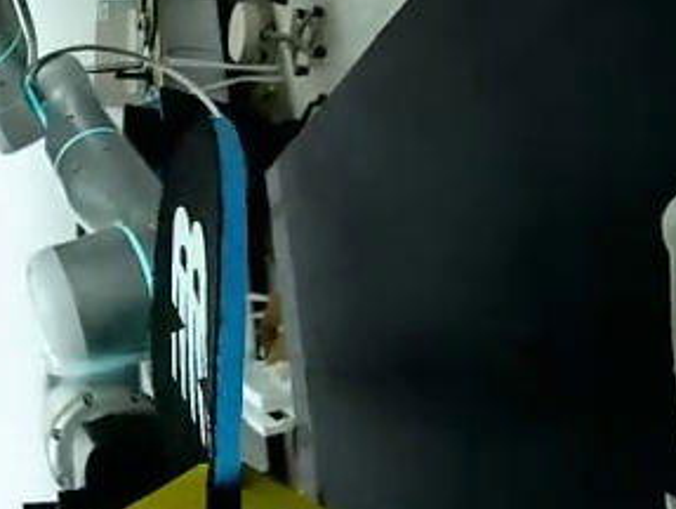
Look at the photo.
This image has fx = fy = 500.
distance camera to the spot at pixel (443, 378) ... 0.54 metres
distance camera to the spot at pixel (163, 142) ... 1.79 metres
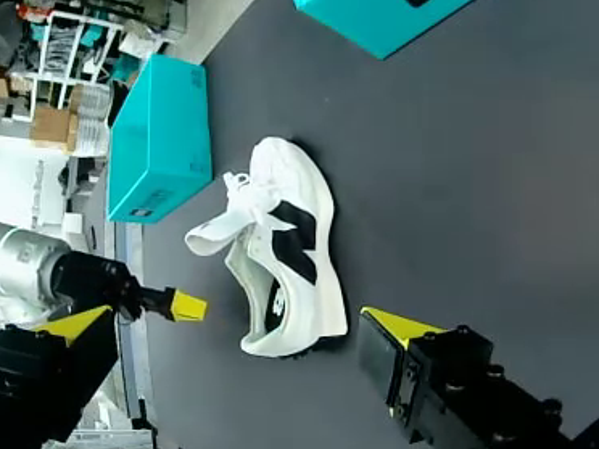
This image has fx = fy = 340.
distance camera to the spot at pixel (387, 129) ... 0.37 metres
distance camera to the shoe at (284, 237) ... 0.39 metres
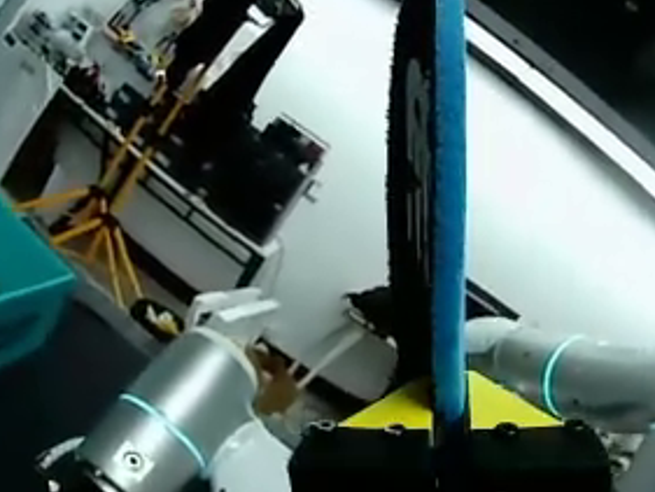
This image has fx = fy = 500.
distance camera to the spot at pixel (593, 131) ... 2.78 metres
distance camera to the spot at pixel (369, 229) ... 3.11 metres
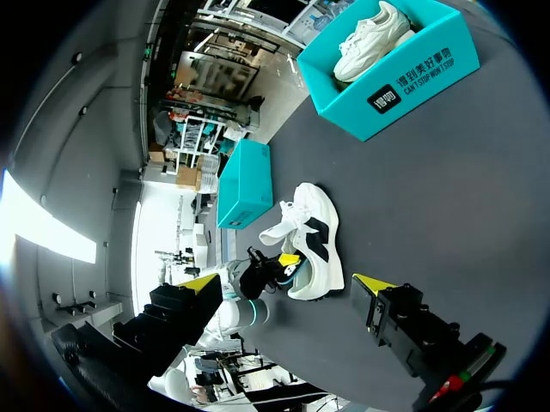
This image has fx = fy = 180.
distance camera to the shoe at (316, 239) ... 0.39 metres
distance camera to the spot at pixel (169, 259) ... 1.51 metres
